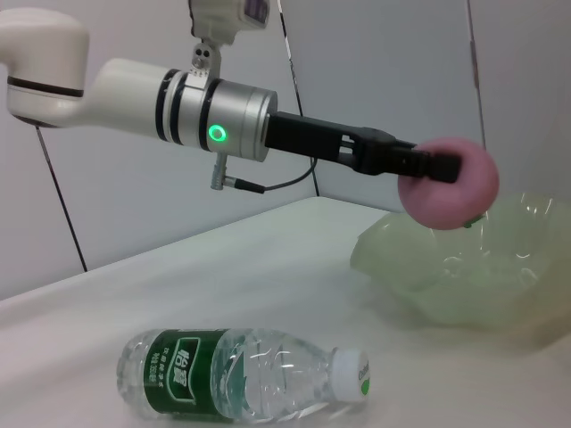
The distance between the camera and the bottle near [259, 374] comes out to 35.2 centimetres.
As far as I can tell, the cap near [350, 366] is 33.8 centimetres from the camera.
A grasp on the cap near [350, 366] requires a jaw opening of about 2.5 centimetres.
